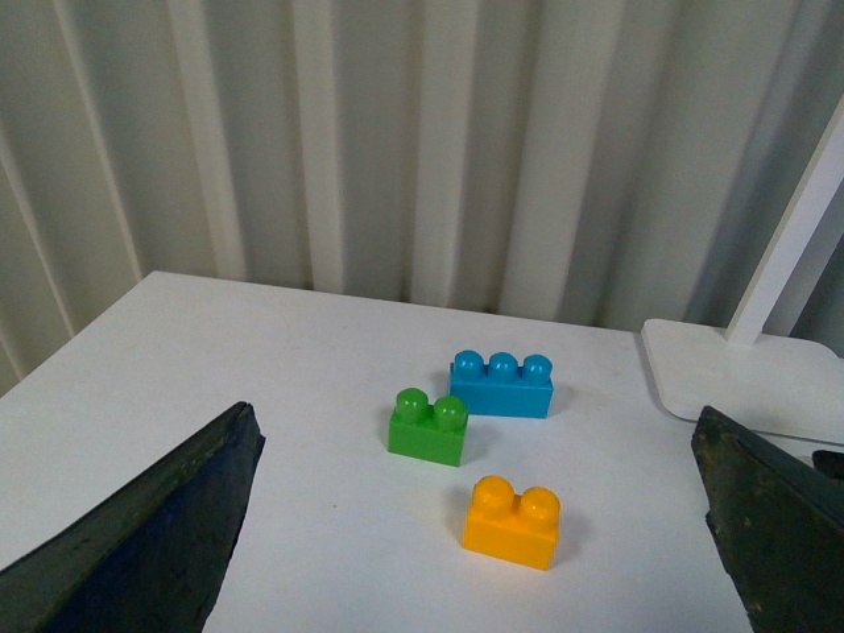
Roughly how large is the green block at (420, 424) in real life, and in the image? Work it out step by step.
True span ≈ 6.4 cm
Edge pixels: (390, 418), (465, 433)
Span in the image = √((465 - 390)² + (433 - 418)²) = 76 px
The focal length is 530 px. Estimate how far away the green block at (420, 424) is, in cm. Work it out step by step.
Depth = focal length · true span / span in the image = 530 · 6.4 / 76 = 44.6 cm
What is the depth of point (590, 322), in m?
0.740
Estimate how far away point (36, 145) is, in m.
0.682
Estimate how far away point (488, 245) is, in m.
0.688
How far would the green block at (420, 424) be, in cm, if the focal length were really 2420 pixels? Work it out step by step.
Depth = focal length · true span / span in the image = 2420 · 6.4 / 76 = 203.8 cm
